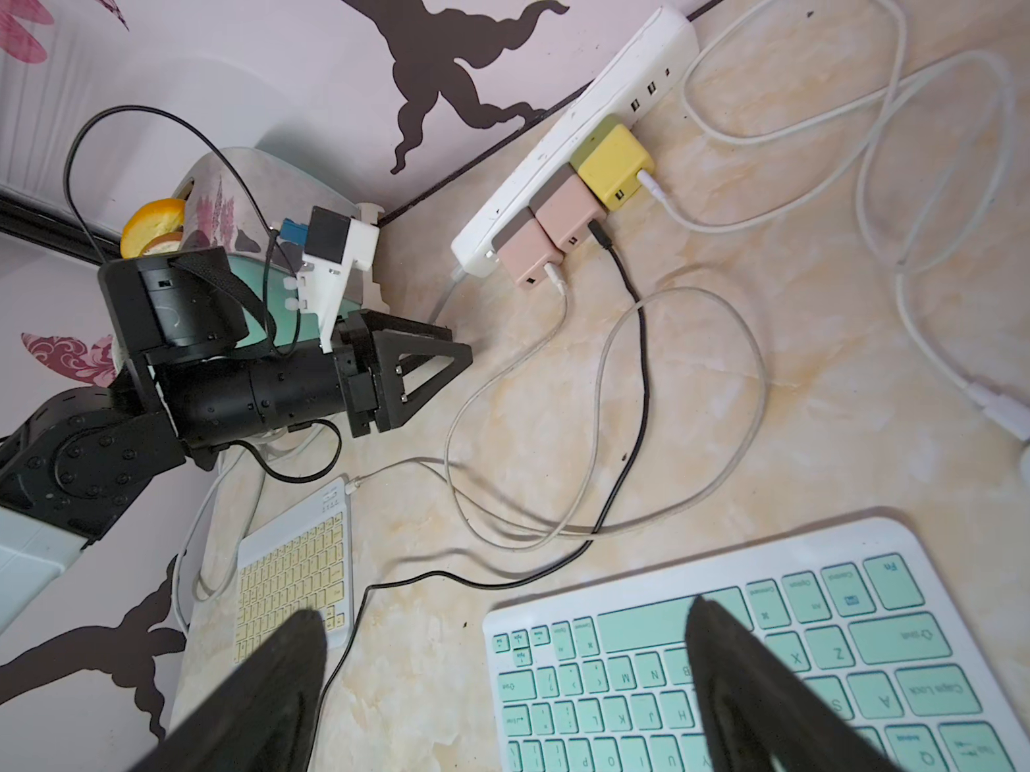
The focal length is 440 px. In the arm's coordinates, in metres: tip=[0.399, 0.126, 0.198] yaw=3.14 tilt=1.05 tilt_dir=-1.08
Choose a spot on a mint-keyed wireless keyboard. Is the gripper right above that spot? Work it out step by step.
Mint-keyed wireless keyboard: at (840, 596)
Where the gripper would land: (737, 606)
Gap right in the image ≈ 0.045 m
Gap up in the image ≈ 0.005 m
Image right, in the arm's axes = (cos(yaw), sin(yaw)) = (cos(3.14), sin(3.14)) = (-1.000, 0.002)
Image up, in the arm's axes = (-sin(yaw), cos(yaw)) = (-0.002, -1.000)
Move = gap right × image right + gap up × image up = 0.045 × (-1.000, 0.002) + 0.005 × (-0.002, -1.000) = (-0.045, -0.005) m
Goal = tip + move = (0.399, 0.126) + (-0.045, -0.005) = (0.354, 0.121) m
Length of the move = √((-0.045)² + (-0.005)²) = 0.045 m
Lined up (within 0.02 m)? 0.045 ≥ 0.02, so no
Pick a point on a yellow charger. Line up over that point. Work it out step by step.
Yellow charger: at (612, 154)
Where the gripper would land: (737, 606)
Gap right in the image ≈ -0.022 m
Gap up in the image ≈ 0.275 m
Image right, in the arm's axes = (cos(yaw), sin(yaw)) = (cos(3.14), sin(3.14)) = (-1.000, 0.002)
Image up, in the arm's axes = (-sin(yaw), cos(yaw)) = (-0.002, -1.000)
Move = gap right × image right + gap up × image up = -0.022 × (-1.000, 0.002) + 0.275 × (-0.002, -1.000) = (0.021, -0.275) m
Goal = tip + move = (0.399, 0.126) + (0.021, -0.275) = (0.420, -0.149) m
Length of the move = √(0.021² + (-0.275)²) = 0.276 m
Lined up already (within 0.02 m)? 0.276 ≥ 0.02, so no
